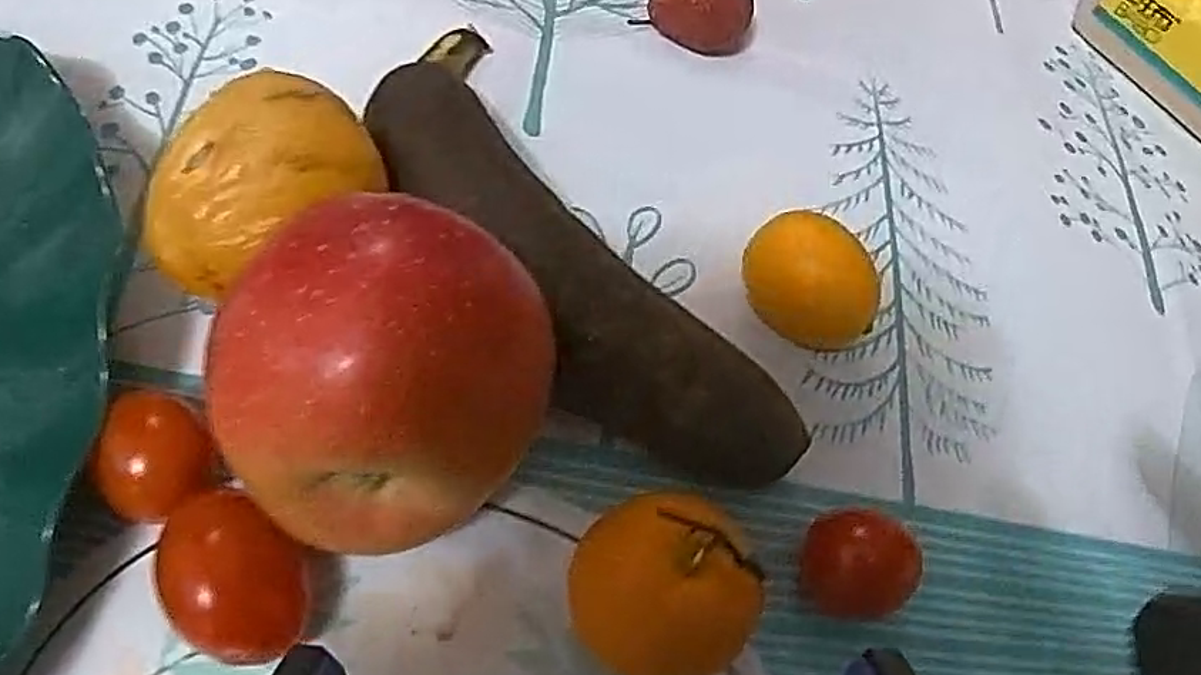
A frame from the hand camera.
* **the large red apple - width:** 6 cm
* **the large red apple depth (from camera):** 14 cm
